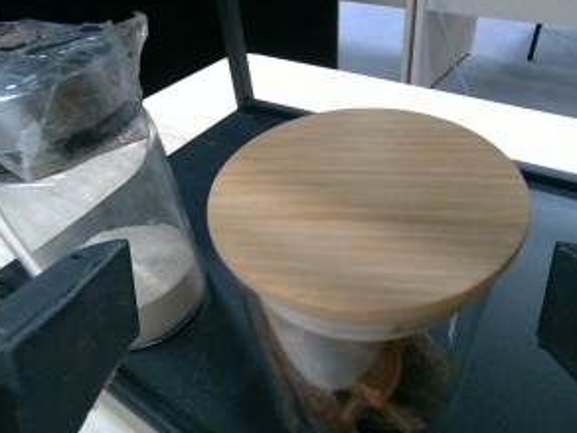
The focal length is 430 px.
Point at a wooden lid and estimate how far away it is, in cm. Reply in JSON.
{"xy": [370, 200], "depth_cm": 8.9}
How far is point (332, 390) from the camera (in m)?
0.103
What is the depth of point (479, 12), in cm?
134.2
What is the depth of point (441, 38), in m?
1.603
